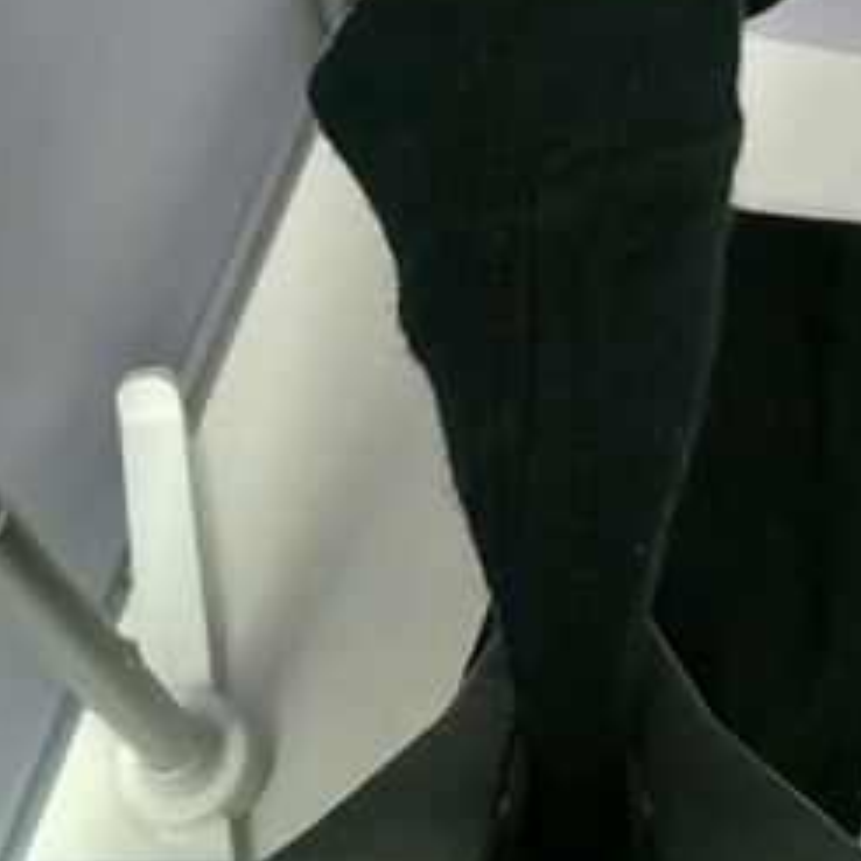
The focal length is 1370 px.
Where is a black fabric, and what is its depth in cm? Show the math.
Pixel: (523, 96)
Edge pixels: (331, 135), (725, 203)
Size in the image = sqrt((725 - 331)**2 + (203 - 135)**2) = 400 px
True size ~ 3.5 cm
Depth = focal length * true size / size in the image = 1370 * 3.5 / 400 = 12.0 cm
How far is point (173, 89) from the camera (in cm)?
63.4
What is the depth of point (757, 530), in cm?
61.4
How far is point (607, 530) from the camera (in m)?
0.104
